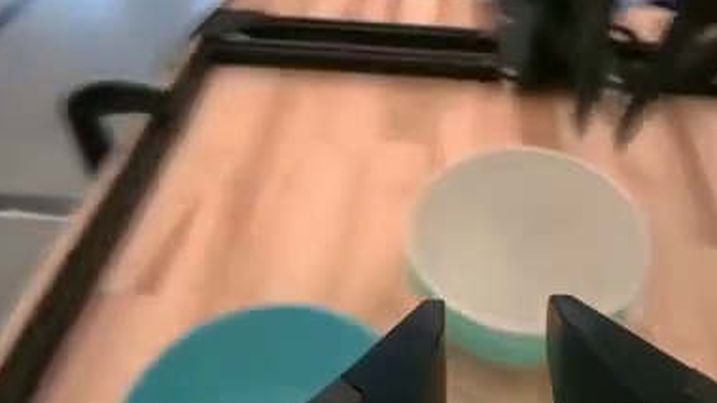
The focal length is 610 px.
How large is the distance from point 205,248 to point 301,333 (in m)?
0.163

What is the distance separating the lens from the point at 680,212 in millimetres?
497

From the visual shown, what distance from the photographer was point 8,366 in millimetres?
409

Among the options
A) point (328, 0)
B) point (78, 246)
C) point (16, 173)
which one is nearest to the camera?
point (78, 246)

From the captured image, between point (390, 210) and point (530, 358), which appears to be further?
point (390, 210)

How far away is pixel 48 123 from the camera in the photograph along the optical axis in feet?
6.559

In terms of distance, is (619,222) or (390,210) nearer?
(619,222)

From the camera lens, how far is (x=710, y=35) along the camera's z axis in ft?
0.763

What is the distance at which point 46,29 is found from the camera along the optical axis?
7.899ft

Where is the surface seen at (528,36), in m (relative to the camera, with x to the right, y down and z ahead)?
(0.181, -0.174, 0.636)

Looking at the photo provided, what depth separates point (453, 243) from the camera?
15.56 inches

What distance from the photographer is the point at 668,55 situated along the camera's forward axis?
0.782 ft

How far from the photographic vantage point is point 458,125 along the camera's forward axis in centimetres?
59.0

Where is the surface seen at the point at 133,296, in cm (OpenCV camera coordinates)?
(-15.9, 6.8, 46.2)

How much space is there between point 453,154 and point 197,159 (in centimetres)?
22.8

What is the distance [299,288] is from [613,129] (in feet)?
1.131

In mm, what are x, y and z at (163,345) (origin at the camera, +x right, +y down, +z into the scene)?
(-129, 97, 430)

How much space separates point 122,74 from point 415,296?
77.64 inches

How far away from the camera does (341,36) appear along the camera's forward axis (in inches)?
27.12

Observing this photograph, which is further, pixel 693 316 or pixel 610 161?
pixel 610 161

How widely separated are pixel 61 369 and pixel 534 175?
33.6 centimetres

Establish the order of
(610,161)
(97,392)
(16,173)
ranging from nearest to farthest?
(97,392)
(610,161)
(16,173)

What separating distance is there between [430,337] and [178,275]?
414 mm
